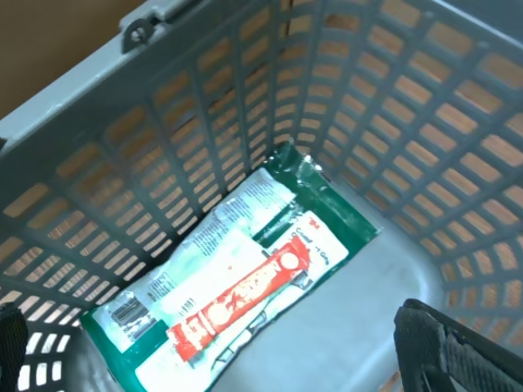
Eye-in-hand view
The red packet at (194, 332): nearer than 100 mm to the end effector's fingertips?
No

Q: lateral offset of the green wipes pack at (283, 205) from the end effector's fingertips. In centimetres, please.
Right by 7.8 cm

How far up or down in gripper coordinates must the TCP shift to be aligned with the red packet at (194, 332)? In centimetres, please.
Down by 17.9 cm

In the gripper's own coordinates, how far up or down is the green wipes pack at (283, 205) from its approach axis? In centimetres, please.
Down by 10.1 cm

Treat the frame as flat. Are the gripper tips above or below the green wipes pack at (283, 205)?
Below

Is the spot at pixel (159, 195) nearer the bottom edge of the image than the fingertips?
No

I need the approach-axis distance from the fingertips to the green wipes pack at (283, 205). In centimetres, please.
~26.3 cm

